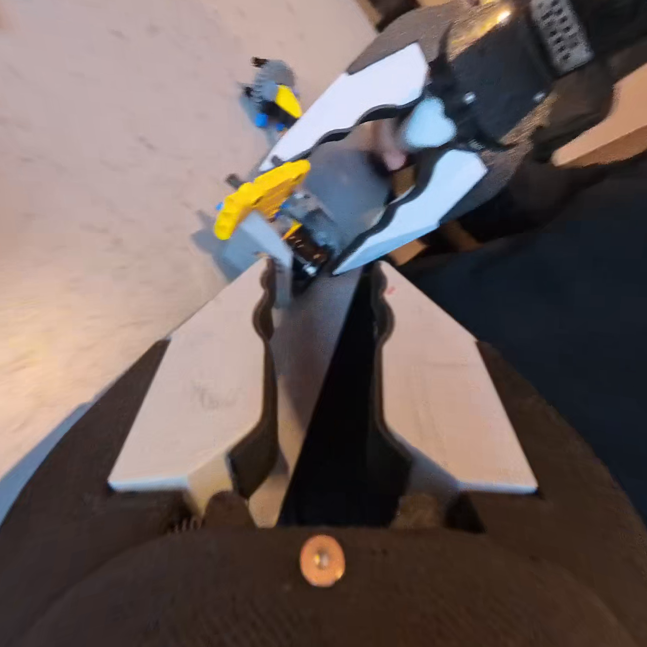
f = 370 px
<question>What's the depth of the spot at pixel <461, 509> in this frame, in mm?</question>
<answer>65mm</answer>
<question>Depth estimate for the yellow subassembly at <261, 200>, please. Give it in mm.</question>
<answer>160mm</answer>
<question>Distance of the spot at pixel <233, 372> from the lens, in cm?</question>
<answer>8.5cm</answer>
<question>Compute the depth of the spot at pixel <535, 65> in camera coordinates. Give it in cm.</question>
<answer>19.2cm</answer>
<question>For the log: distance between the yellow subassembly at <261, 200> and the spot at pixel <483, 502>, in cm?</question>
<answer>13.9cm</answer>
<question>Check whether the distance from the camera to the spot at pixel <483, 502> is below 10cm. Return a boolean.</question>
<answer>True</answer>
